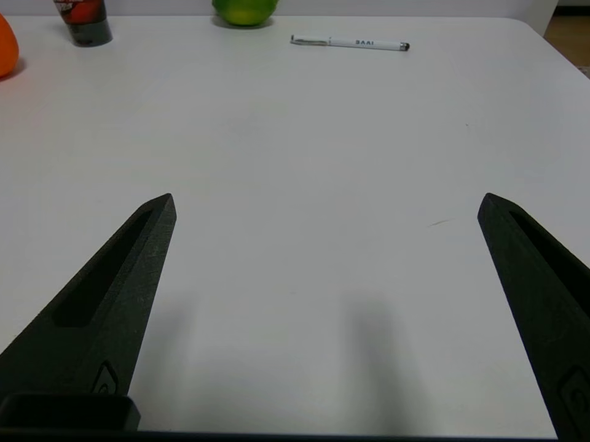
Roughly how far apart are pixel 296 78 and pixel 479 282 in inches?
11.22

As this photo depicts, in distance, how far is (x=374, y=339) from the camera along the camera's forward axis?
193mm

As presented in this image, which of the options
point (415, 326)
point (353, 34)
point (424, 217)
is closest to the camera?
point (415, 326)

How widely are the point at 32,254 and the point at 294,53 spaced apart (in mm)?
349

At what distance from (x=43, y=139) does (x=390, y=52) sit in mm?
373

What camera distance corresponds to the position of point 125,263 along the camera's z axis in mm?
95

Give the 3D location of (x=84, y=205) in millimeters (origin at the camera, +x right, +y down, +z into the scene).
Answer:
(-140, -10, 264)

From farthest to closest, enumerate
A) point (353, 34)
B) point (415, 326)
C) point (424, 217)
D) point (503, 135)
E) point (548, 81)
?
point (353, 34)
point (548, 81)
point (503, 135)
point (424, 217)
point (415, 326)

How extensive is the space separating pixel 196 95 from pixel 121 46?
0.168m

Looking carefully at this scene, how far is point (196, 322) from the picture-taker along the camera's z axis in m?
0.198

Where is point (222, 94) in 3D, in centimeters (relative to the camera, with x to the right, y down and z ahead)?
(-7.0, -12.1, 38.6)

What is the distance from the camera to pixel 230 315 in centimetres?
20.2

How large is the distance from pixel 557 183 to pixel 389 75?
0.205m

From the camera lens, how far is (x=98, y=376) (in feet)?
0.247

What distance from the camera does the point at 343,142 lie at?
0.326 meters

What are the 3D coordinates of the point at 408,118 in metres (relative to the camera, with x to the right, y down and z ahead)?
(0.100, -0.090, 0.355)

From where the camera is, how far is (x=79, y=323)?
83 millimetres

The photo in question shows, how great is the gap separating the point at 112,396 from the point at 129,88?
392 millimetres

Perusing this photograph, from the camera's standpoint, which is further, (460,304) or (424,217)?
(424,217)

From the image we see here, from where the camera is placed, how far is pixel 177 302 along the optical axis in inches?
8.16

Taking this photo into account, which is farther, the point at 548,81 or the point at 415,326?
the point at 548,81

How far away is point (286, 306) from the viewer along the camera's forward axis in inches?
8.11

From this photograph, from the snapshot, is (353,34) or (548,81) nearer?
(548,81)
